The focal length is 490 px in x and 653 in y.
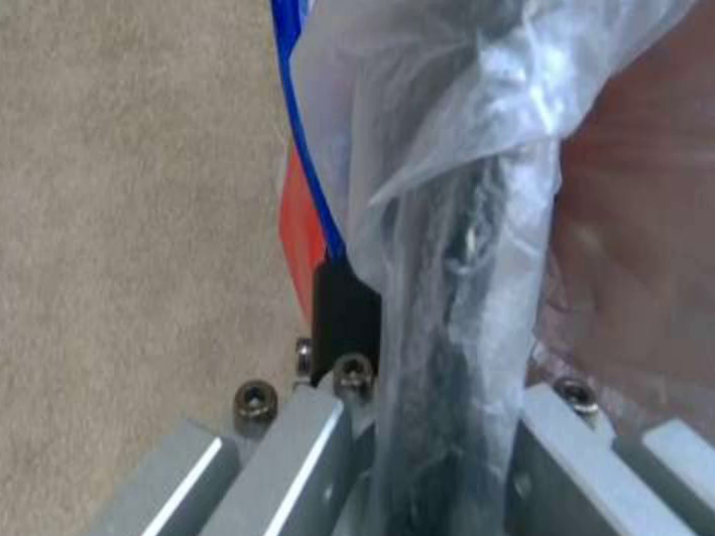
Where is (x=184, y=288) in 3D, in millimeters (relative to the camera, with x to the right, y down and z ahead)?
(-148, 13, 413)

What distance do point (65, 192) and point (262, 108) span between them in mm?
173

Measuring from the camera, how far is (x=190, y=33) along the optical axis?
1.375ft

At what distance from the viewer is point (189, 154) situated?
41.6 centimetres

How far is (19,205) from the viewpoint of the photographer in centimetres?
37.2

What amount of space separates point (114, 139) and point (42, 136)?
5.4 centimetres

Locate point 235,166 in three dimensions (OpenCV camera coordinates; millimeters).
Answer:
(-108, -67, 429)

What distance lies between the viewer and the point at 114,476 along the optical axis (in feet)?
1.278

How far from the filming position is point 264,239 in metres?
0.436

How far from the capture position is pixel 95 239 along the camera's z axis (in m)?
0.390

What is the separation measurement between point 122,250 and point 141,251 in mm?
15

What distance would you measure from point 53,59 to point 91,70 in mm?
28

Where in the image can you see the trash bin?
(656, 190)

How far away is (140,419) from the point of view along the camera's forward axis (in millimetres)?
398

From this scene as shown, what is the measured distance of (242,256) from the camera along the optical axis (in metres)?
0.429
